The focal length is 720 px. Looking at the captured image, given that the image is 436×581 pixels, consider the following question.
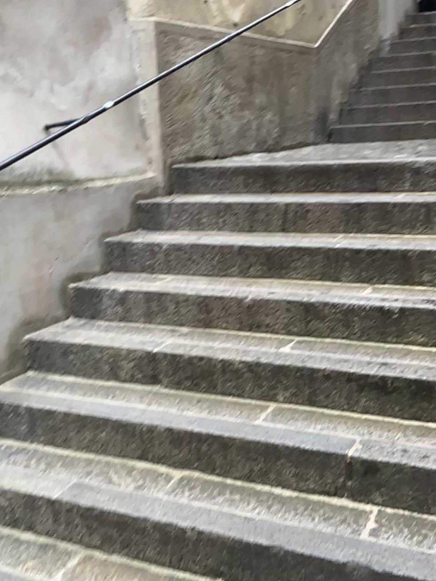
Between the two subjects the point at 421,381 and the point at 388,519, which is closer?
the point at 388,519

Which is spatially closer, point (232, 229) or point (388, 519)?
point (388, 519)

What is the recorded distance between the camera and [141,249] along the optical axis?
3513mm

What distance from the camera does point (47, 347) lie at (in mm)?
3039

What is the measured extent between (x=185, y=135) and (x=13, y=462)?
229cm

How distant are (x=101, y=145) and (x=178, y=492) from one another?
1945 mm

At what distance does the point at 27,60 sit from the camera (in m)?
3.23

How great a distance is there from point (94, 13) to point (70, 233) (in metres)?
1.15

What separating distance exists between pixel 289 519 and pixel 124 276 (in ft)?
4.87

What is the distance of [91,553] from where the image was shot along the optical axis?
2284 millimetres

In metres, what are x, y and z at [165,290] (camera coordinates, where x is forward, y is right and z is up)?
(3.14, -0.23, 0.00)

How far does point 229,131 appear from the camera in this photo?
182 inches

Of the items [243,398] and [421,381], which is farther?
[243,398]

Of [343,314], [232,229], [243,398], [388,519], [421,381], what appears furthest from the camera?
[232,229]

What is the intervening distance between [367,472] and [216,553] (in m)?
0.52

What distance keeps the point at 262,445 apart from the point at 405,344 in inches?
27.1

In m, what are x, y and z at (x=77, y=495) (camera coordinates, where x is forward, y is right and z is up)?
(2.36, -0.46, -0.67)

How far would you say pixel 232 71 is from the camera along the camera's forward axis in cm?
458

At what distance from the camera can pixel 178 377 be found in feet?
9.30

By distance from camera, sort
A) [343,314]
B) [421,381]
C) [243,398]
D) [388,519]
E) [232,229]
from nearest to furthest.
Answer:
[388,519] < [421,381] < [243,398] < [343,314] < [232,229]

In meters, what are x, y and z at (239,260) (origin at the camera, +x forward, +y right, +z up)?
(3.33, 0.10, 0.14)

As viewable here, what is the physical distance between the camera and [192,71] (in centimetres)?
419

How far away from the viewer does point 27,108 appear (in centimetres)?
322
